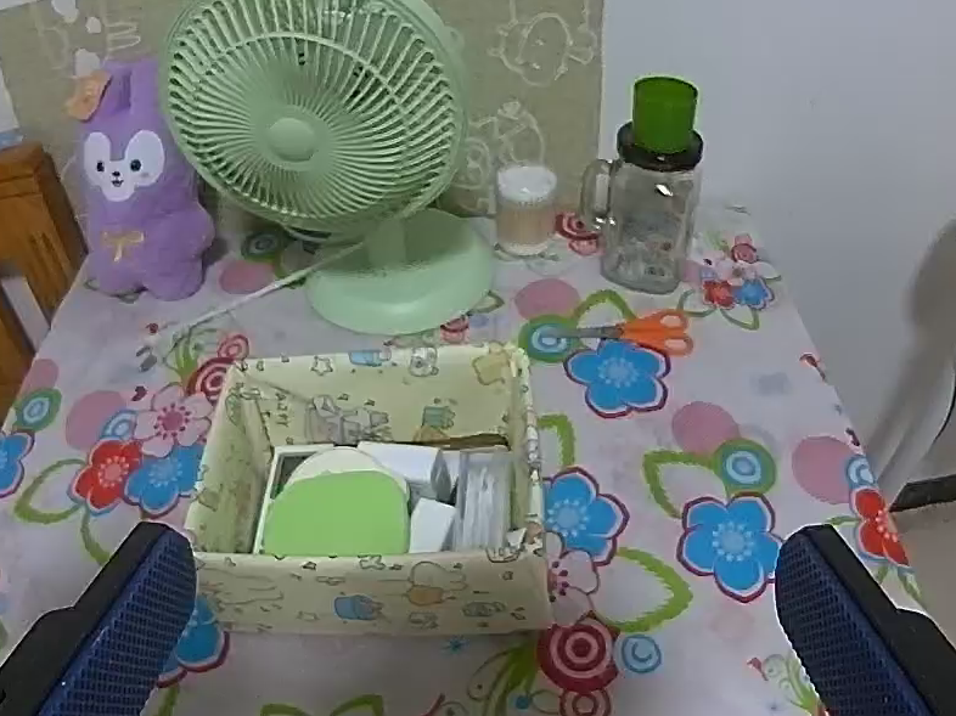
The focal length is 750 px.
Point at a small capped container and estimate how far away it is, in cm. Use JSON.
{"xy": [527, 210], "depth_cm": 68.3}
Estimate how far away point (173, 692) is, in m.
0.401
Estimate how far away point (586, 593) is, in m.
0.453
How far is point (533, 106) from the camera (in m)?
0.702
